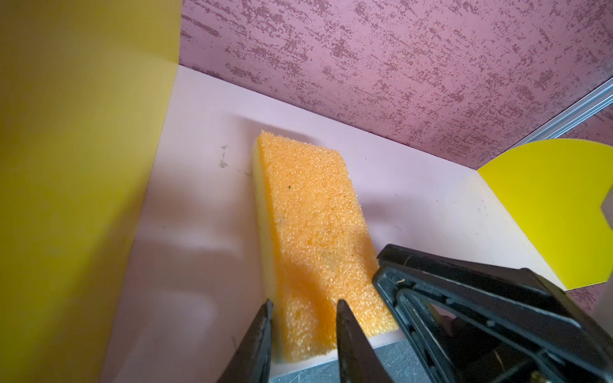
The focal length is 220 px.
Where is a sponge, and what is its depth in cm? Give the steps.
Location: (318, 254)
Endpoints: (273, 134), (335, 342)
Size in pixels = √((335 - 273)² + (342 - 134)²) = 217 px
Real size ≈ 11.5 cm
Distance = focal length × real size / size in pixels = 220 × 11.5 / 217 = 11.7 cm
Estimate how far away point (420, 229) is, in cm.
20.9
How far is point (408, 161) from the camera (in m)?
0.283
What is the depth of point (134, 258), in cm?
9.3
